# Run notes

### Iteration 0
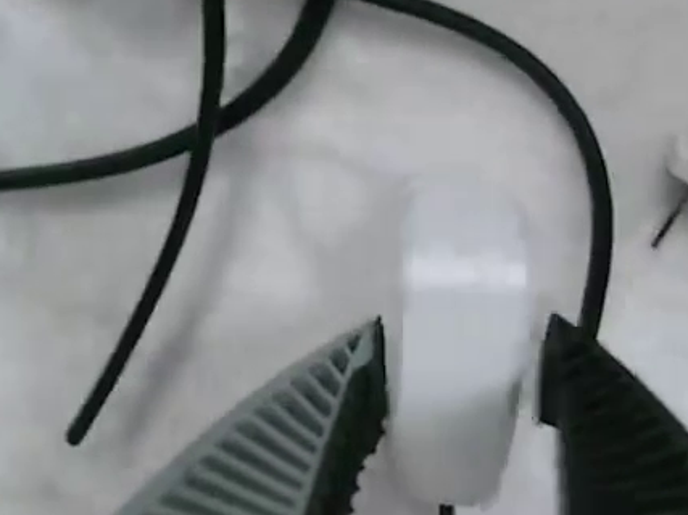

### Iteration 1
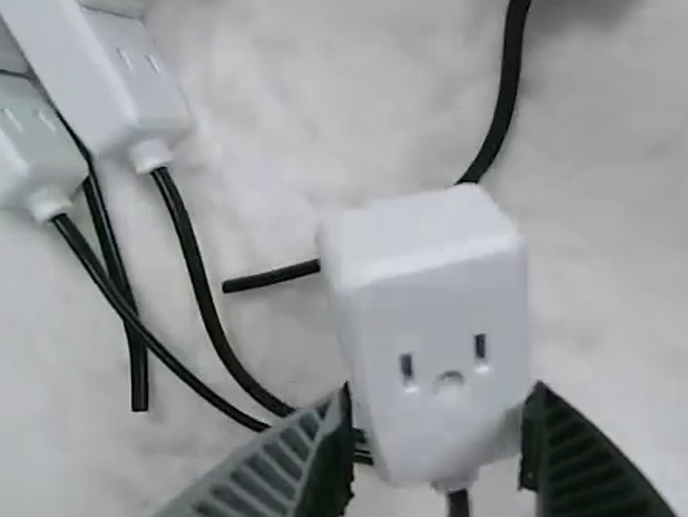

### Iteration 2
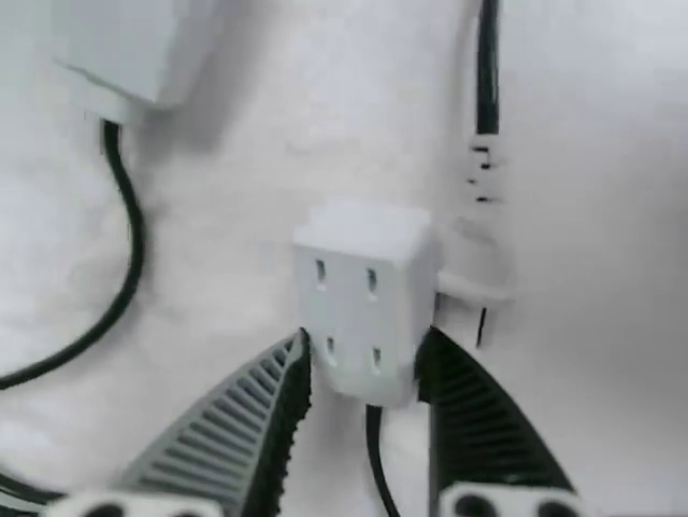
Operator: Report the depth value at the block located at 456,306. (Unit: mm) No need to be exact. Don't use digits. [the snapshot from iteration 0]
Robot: One hundred two millimetres
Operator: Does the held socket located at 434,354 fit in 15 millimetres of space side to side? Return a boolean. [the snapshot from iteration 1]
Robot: False
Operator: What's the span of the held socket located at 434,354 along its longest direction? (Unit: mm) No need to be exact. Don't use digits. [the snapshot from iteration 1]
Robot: Fifty-three millimetres
